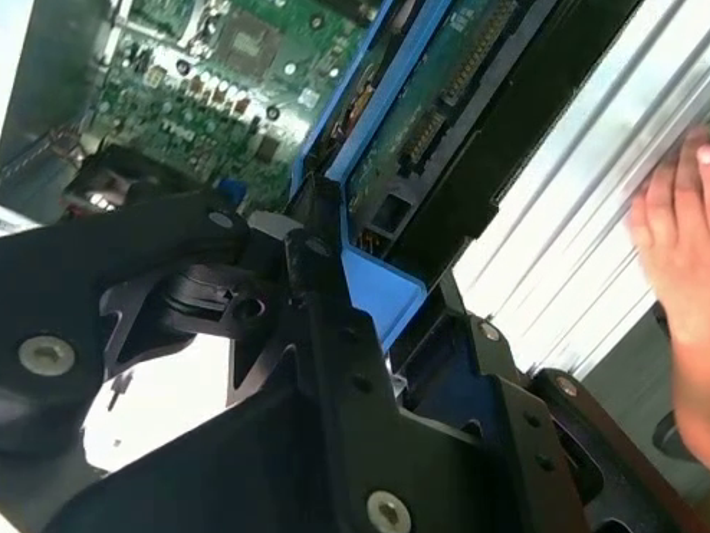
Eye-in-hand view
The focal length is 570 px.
Tell me how far into the scene the point at 475,428 sits, measured from the camera. Report lengths in centimeters.
10.6 cm.
So how far is the point at 416,124 from the point at 138,232? Report lengths in centimeters.
6.6 cm.
Find the depth of the point at 158,25. Report lengths in centimeters.
40.6 cm.
